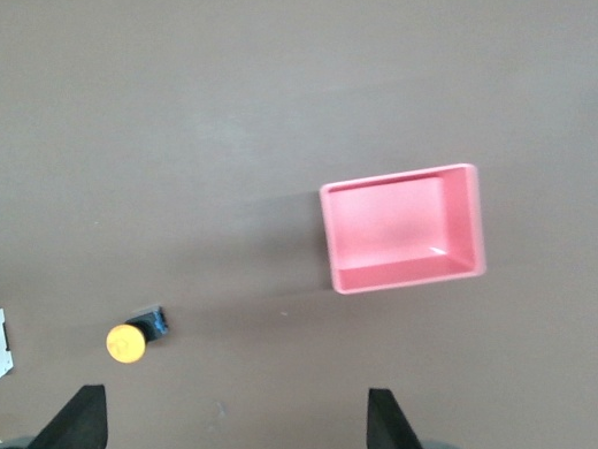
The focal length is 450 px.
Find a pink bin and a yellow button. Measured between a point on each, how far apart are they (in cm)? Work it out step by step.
Pink bin: pixel (401, 229), depth: about 49.5 cm
Yellow button: pixel (125, 340), depth: about 43.8 cm
Offset across the image: about 30.9 cm
Depth offset = 49.5 - 43.8 = 5.7 cm
Distance = sqrt(offset across the image^2 + depth offset^2) = sqrt(30.9^2 + 5.7^2) = 31.4 cm
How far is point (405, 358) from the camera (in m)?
0.513
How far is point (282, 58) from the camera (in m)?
0.478
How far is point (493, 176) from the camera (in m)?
0.487
